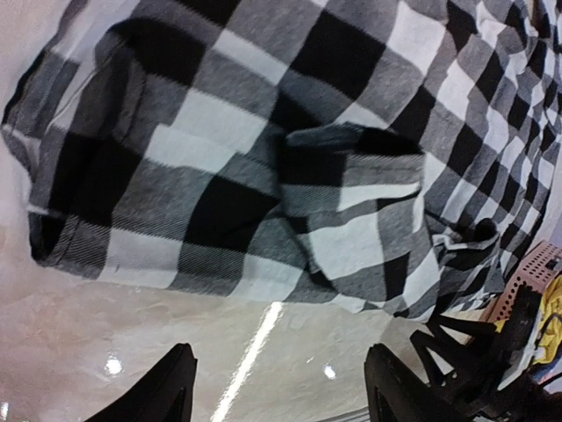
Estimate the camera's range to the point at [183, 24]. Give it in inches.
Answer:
Approximately 4 in.
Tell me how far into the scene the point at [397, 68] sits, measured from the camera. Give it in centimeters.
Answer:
Approximately 15 cm.
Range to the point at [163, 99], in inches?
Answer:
Approximately 4 in.
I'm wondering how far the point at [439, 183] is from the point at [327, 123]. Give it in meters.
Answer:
Approximately 0.12 m.
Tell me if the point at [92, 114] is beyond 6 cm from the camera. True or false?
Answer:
True.
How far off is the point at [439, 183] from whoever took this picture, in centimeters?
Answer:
Approximately 22 cm.
